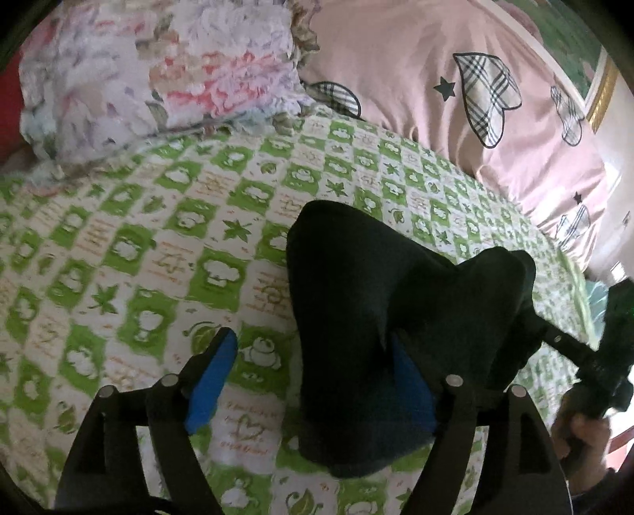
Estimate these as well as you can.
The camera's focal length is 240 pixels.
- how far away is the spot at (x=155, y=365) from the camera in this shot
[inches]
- 4.7 inches
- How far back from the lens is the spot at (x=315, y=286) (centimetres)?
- 12.8 centimetres
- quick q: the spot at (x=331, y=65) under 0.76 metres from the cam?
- yes
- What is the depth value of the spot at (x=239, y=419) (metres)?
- 0.120 metres
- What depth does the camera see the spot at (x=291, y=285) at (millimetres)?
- 140 millimetres
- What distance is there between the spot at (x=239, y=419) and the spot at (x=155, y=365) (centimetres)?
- 6.2 centimetres
